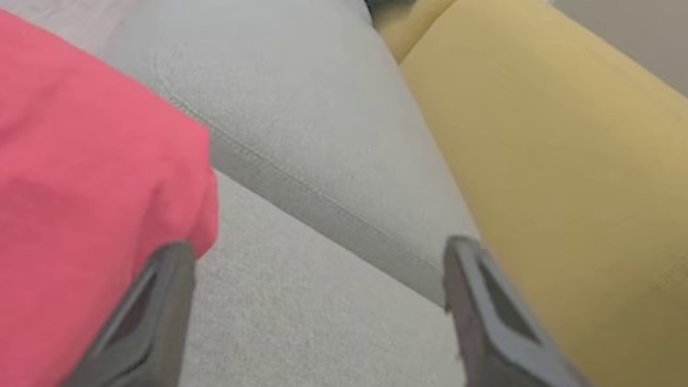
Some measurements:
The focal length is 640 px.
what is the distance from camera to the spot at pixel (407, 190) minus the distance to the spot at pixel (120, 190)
Relative to the spot at pixel (120, 190), the spot at pixel (407, 190) is further back by 565mm.
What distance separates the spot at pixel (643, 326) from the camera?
The spot at pixel (643, 326) appears at a camera distance of 762mm.
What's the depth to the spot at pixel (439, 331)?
Looking through the camera, the spot at pixel (439, 331) is about 521mm away.
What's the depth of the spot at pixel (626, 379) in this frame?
From where the picture was taken, the spot at pixel (626, 379) is about 793mm away.
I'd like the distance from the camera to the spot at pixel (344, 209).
In camera coordinates, the spot at pixel (344, 209) has a depth of 703mm.
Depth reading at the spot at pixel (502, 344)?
The distance between the lens and the spot at pixel (502, 344) is 80mm.
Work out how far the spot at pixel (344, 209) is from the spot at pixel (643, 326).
Taking depth into account, the spot at pixel (344, 209) and the spot at pixel (643, 326) are 384mm apart.
